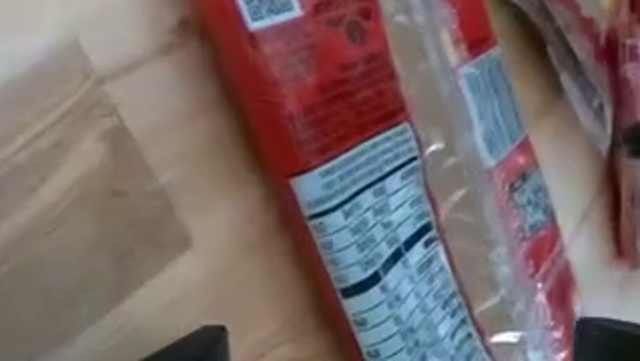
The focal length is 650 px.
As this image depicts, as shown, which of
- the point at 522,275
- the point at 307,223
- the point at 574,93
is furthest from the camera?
the point at 574,93

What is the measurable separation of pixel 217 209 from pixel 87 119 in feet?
0.097

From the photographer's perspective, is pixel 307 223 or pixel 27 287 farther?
pixel 307 223

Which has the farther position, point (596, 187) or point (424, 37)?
point (596, 187)

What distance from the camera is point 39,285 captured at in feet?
0.312

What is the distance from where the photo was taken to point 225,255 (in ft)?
0.405

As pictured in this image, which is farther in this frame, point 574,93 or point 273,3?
point 574,93

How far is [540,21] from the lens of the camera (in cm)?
23.2

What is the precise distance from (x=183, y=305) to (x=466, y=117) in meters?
0.085

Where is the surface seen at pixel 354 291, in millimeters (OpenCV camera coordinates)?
(7, 22, 128)

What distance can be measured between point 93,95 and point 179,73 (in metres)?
0.020

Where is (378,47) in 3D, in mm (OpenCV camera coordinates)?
(12, -28, 140)

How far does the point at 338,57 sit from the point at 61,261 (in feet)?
0.214

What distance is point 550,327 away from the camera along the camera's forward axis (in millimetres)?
179

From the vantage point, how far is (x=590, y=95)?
25.5 cm

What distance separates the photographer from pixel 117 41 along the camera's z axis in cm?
11.6

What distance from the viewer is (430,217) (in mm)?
148

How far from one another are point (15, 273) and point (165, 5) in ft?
0.193

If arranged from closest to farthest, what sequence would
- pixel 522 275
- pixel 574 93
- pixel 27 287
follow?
pixel 27 287, pixel 522 275, pixel 574 93

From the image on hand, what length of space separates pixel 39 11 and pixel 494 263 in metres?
0.115

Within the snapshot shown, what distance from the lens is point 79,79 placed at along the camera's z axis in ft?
0.355

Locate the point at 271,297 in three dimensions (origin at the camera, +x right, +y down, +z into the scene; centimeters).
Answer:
(-1.0, 2.4, 13.0)

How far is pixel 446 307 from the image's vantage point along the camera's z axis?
0.486ft
